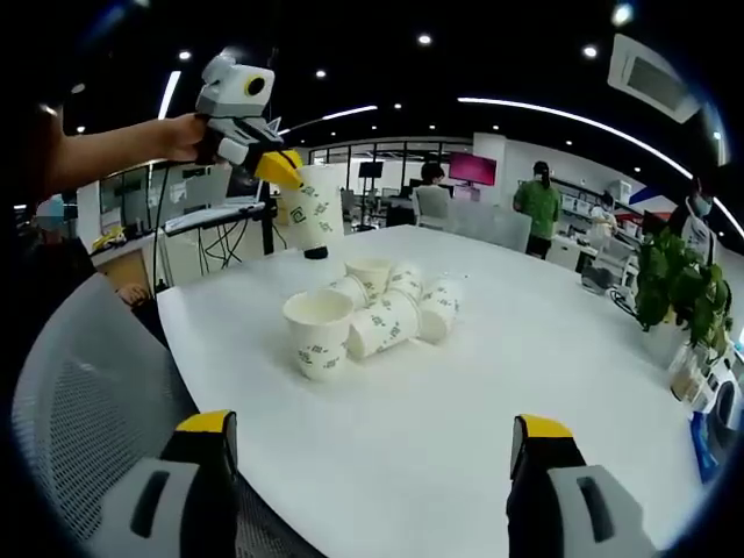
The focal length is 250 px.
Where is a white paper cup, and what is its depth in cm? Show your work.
Pixel: (319, 316)
Opposite edges: (315, 292), (329, 378)
Size in pixels = √((329 − 315)² + (378 − 292)²) = 87 px
True size ≈ 9.6 cm
Distance from the camera = focal length × true size / size in pixels = 250 × 9.6 / 87 = 27.6 cm
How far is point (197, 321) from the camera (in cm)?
34.0
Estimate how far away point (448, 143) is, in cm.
437.9
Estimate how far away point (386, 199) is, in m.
4.39
